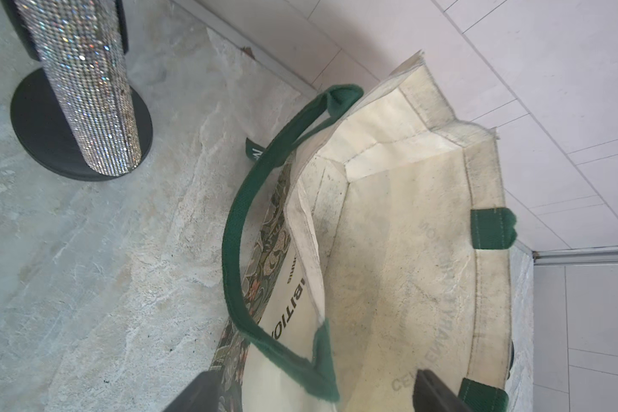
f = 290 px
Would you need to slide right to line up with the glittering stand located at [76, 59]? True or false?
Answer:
False
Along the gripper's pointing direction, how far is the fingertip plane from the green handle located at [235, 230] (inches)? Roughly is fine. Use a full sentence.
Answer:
Measured along the approach axis, the fingertips are short of the green handle located at [235, 230] by 6 in.
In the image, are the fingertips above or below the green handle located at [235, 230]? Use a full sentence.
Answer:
The fingertips appear below the green handle located at [235, 230] in the image.
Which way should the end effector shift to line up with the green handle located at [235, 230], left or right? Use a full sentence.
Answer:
For alignment with the green handle located at [235, 230], the direction of travel is left.
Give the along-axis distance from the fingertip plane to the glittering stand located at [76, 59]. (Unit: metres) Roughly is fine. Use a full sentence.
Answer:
In the pointing direction, the distance still to close between the jaws and the glittering stand located at [76, 59] is 0.09 m.
